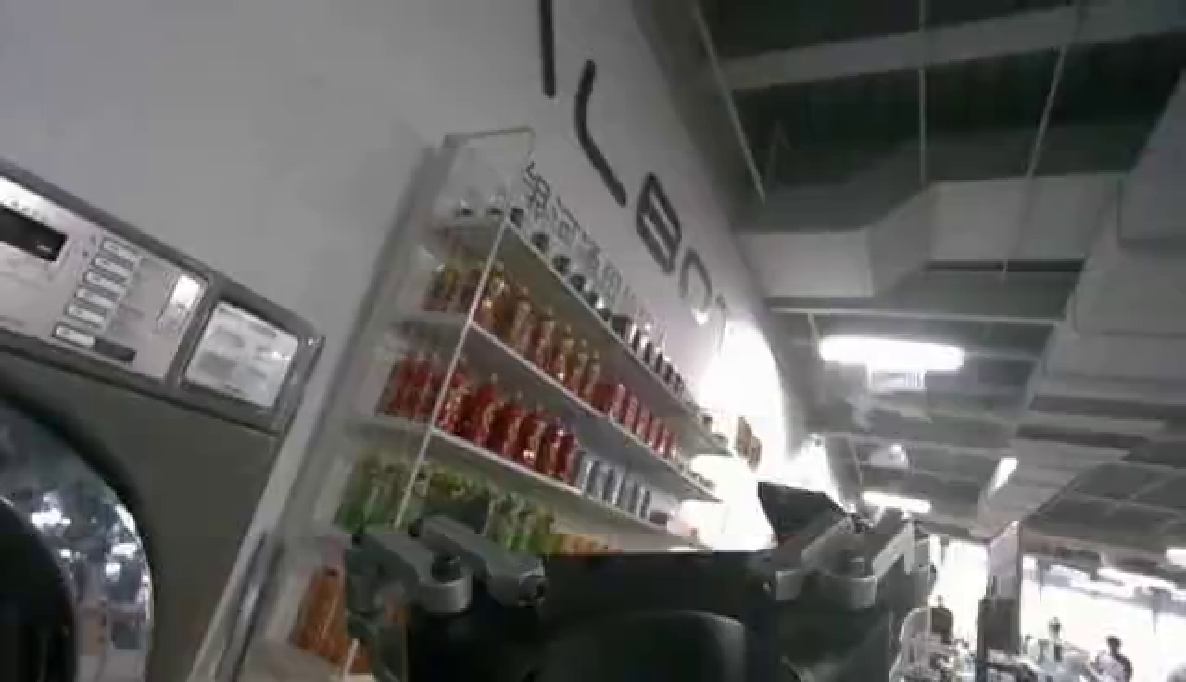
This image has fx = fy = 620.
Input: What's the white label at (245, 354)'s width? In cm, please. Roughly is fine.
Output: 10 cm
